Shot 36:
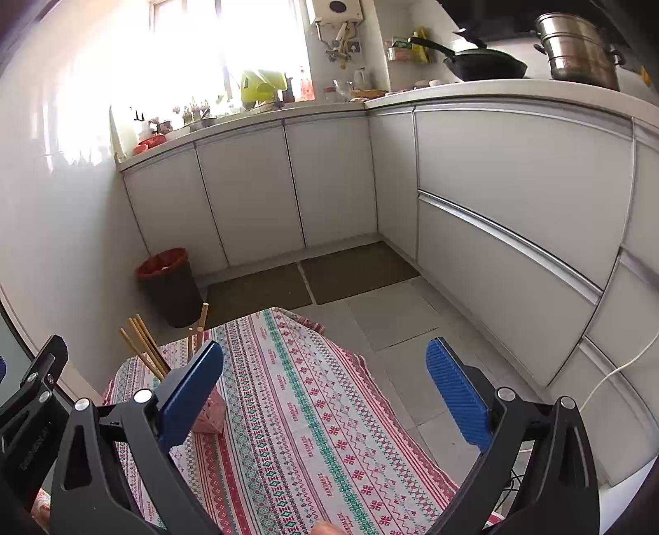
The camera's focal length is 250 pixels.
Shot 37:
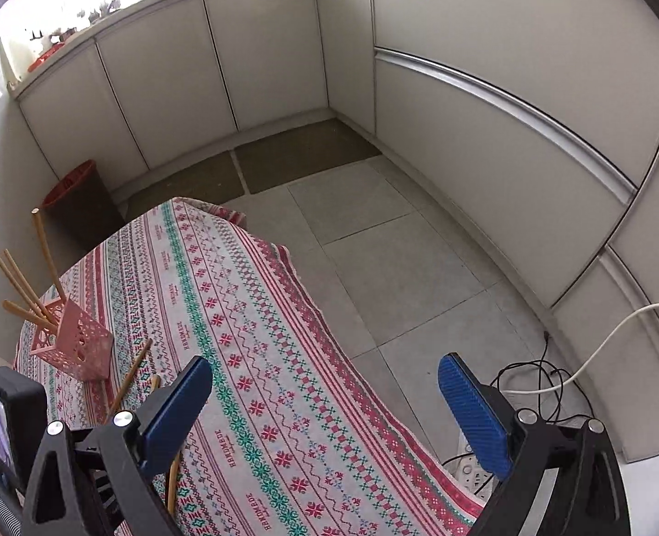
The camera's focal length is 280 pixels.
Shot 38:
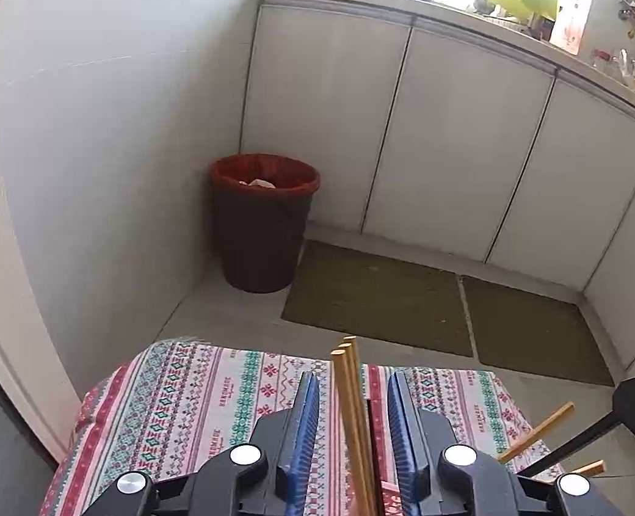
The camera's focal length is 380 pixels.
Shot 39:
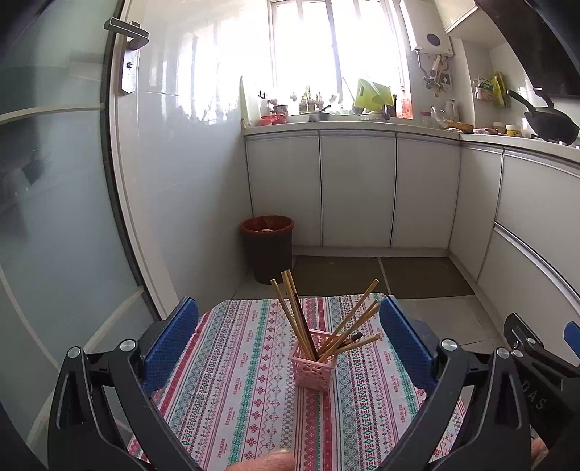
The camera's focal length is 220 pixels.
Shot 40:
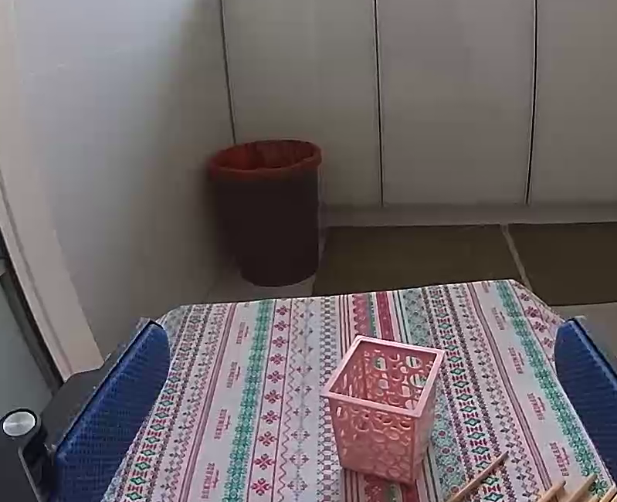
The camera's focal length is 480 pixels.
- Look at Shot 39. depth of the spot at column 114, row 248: 318mm
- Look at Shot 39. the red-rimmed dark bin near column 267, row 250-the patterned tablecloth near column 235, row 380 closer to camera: the patterned tablecloth
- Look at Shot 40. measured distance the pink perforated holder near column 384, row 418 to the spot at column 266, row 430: 156mm
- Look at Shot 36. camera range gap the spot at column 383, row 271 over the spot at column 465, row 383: 1099mm
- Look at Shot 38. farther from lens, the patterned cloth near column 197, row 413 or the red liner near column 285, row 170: the red liner
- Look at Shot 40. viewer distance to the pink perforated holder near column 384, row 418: 331mm
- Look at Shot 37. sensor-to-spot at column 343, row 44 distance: 741mm
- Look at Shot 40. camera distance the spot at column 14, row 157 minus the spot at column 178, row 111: -569mm
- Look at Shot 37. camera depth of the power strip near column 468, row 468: 348mm
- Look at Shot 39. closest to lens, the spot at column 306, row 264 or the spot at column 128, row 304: the spot at column 128, row 304
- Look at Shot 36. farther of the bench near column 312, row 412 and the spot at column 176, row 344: the spot at column 176, row 344
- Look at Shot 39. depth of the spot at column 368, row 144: 1009mm
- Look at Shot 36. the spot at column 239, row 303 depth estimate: 1109mm
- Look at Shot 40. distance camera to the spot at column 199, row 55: 1019mm
